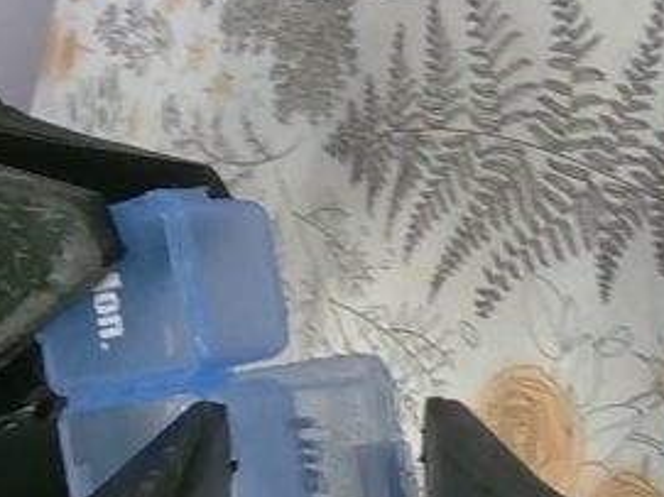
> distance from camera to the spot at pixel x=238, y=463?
157 mm.
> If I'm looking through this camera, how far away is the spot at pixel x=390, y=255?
334 mm.
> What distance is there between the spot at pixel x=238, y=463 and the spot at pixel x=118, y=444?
24 mm.
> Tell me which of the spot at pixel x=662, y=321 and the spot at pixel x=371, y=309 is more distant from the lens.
The spot at pixel x=371, y=309.
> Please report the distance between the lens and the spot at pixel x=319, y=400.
160 mm.
